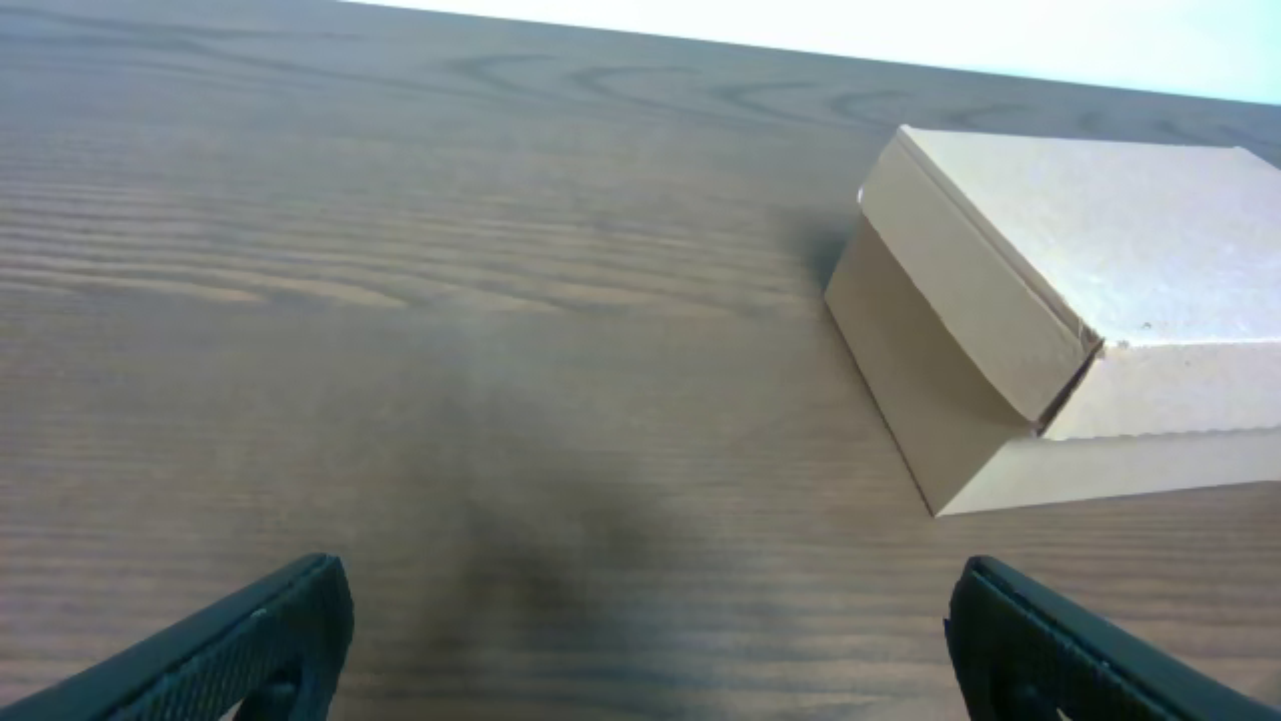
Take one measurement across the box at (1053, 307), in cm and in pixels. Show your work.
True size ≈ 15.8 cm
Opposite edges: (1053, 139), (1053, 501)
Size in the image = 501 − 139 = 362 px
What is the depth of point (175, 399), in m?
0.253
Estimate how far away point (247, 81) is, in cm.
41.6
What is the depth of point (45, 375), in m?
0.252
